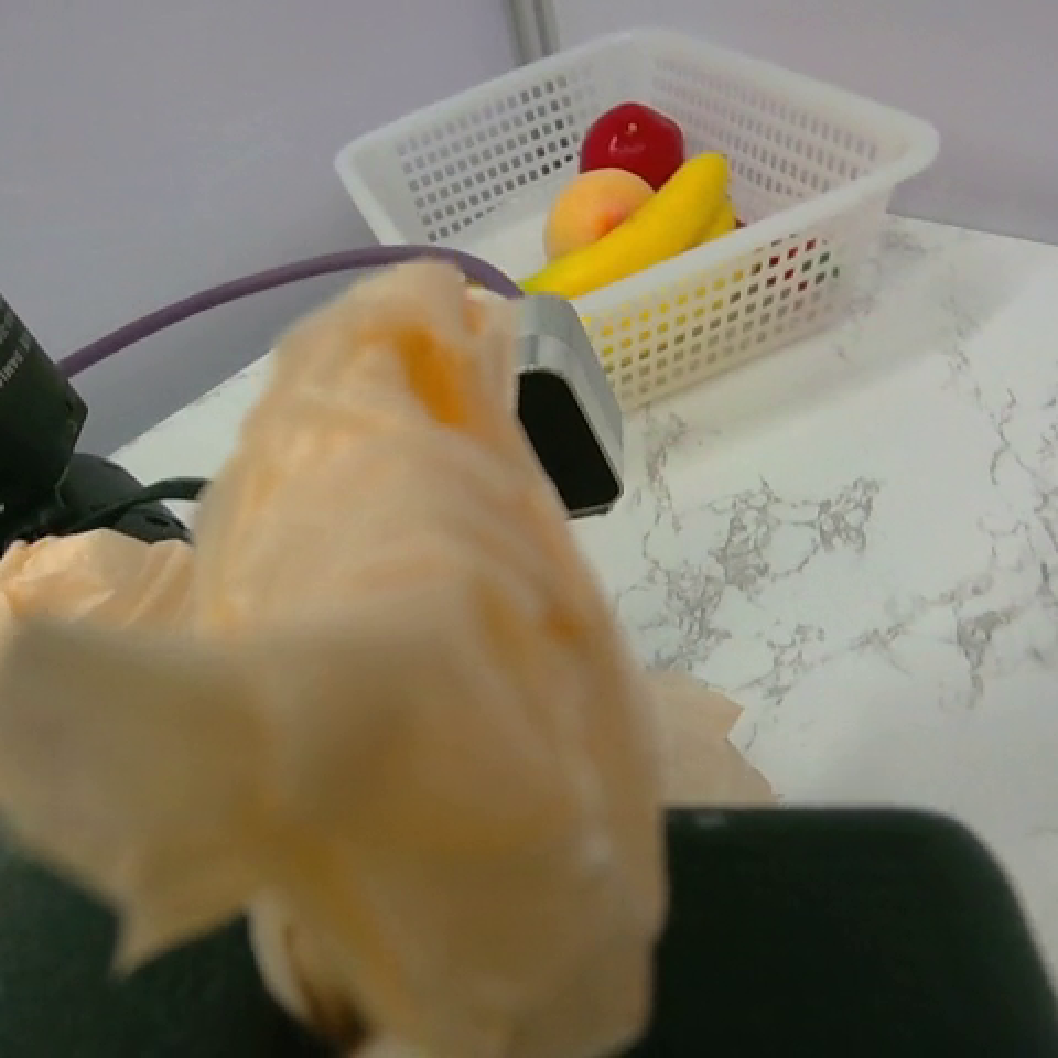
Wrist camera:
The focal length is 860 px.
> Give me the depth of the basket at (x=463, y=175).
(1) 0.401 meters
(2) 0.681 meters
(2)
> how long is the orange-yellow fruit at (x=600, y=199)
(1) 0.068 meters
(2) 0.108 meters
(1)
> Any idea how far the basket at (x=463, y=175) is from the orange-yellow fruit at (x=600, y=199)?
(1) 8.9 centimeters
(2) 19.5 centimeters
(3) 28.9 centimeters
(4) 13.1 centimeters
(2)
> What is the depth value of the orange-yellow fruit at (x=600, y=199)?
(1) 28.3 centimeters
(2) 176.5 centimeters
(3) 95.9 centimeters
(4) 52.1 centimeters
(4)
